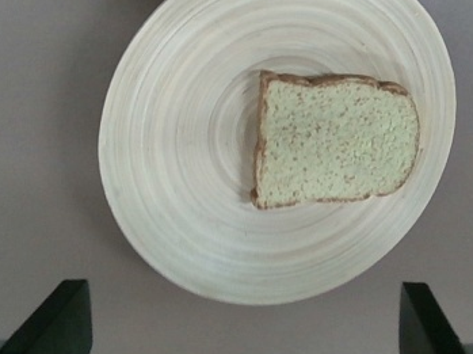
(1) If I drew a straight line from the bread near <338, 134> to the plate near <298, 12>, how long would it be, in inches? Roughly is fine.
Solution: 4 inches
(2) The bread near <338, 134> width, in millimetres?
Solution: 143 millimetres
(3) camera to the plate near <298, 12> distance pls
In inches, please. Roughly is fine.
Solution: 16 inches
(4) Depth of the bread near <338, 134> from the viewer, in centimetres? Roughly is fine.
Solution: 45 centimetres
